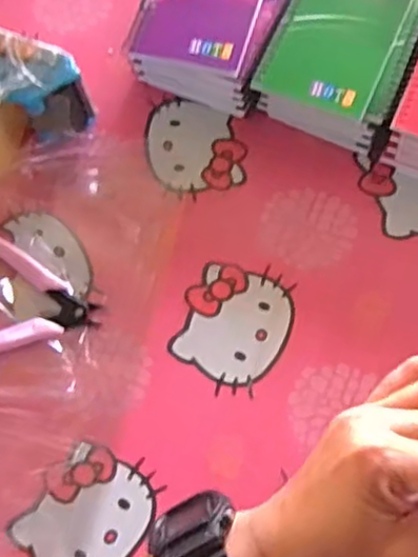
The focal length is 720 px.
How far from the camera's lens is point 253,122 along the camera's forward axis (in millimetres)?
544

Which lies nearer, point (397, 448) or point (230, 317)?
point (397, 448)

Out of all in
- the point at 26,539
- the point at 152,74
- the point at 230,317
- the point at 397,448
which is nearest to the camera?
the point at 397,448

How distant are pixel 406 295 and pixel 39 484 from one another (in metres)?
0.271

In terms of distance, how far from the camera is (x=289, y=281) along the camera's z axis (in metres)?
0.497

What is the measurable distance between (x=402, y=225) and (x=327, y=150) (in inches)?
3.12

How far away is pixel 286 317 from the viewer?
48.9 cm

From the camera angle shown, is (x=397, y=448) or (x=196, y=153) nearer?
(x=397, y=448)

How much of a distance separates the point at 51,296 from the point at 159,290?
0.243ft

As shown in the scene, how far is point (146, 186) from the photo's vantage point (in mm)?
527

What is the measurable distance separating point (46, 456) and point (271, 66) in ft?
1.000

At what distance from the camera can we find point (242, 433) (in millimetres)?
462

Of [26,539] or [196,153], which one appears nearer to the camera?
[26,539]

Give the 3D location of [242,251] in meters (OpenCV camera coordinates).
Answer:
(0.024, -0.019, 0.506)

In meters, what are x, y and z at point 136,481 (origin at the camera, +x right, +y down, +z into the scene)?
(-0.046, 0.127, 0.454)

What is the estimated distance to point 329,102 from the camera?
0.498 metres

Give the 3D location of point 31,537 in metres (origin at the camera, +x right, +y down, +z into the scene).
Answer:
(-0.109, 0.159, 0.445)

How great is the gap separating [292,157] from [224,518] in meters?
0.292

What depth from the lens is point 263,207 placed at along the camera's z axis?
51.7cm

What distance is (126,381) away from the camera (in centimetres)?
47.6

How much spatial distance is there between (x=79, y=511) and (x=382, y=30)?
38.9 cm

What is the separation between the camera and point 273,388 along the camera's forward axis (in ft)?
1.550

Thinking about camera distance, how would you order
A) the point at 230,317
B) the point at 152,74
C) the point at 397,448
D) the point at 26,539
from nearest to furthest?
the point at 397,448 < the point at 26,539 < the point at 230,317 < the point at 152,74
